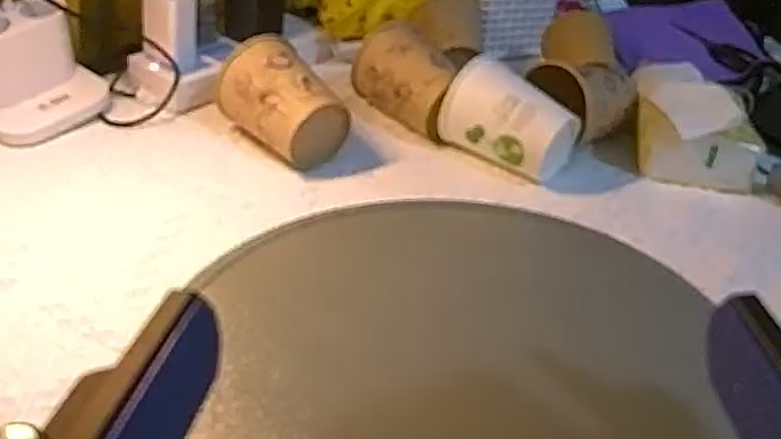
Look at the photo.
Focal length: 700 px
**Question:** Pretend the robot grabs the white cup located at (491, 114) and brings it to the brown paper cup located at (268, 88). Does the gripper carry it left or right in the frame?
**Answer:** left

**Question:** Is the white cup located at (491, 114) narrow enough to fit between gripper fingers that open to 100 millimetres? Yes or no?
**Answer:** yes

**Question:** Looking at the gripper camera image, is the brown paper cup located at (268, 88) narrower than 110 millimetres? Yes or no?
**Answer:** yes

